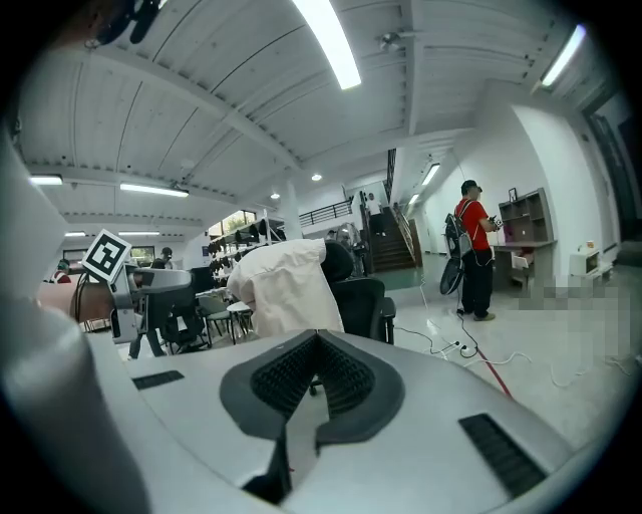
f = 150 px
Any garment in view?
yes
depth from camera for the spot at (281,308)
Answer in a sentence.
That's 1.2 feet.
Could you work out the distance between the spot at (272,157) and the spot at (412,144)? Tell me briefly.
Around 8.0 feet.
